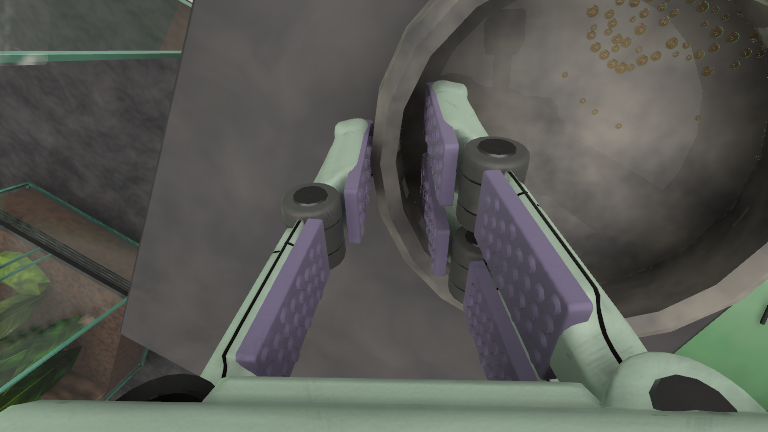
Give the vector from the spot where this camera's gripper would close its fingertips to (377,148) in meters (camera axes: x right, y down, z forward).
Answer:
(-0.007, -0.005, -0.005)

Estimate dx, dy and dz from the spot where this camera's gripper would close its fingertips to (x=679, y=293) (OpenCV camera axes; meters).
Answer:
(0.090, 0.042, -0.005)

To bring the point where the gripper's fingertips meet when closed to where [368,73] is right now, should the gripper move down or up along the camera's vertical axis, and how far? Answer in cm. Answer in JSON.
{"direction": "up", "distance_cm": 4.0}

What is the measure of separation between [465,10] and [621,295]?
0.11 m

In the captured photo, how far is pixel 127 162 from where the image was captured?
53.2 centimetres

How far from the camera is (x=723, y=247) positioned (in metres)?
0.12

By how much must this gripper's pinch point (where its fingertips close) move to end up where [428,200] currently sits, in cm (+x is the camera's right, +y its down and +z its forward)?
(0.9, 1.2, -0.6)

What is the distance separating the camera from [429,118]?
0.407 feet

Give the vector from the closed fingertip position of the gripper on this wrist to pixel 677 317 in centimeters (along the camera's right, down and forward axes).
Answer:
(8.6, 4.8, -0.9)

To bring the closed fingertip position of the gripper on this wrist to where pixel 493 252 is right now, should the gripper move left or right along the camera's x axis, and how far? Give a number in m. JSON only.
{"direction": "right", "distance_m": 0.018}

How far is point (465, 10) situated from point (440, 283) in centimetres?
8.6

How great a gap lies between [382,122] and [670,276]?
0.376 ft

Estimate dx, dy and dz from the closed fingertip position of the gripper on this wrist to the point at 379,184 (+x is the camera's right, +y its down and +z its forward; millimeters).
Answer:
(-6, 6, 0)

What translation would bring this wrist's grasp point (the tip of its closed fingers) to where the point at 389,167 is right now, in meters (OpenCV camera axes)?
(-0.003, 0.001, -0.003)

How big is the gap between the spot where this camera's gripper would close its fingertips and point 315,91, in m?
0.06

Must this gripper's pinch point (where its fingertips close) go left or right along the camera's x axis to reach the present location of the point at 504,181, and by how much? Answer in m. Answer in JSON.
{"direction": "right", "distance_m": 0.019}

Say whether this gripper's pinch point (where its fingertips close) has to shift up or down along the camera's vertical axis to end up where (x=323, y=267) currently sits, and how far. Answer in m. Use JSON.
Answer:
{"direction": "down", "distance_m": 0.029}

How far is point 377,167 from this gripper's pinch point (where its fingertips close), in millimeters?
7

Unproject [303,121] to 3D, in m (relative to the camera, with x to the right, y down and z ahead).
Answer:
(-0.035, -0.041, 0.169)

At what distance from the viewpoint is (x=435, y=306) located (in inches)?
7.58
